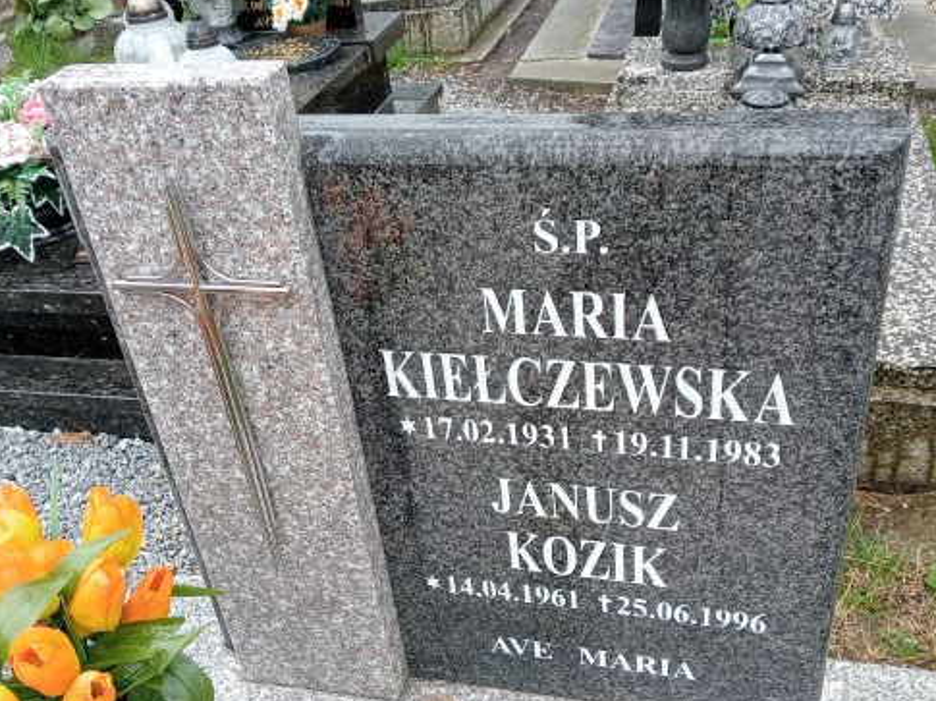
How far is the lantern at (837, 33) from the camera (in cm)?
271.0
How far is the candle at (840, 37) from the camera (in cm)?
271.0
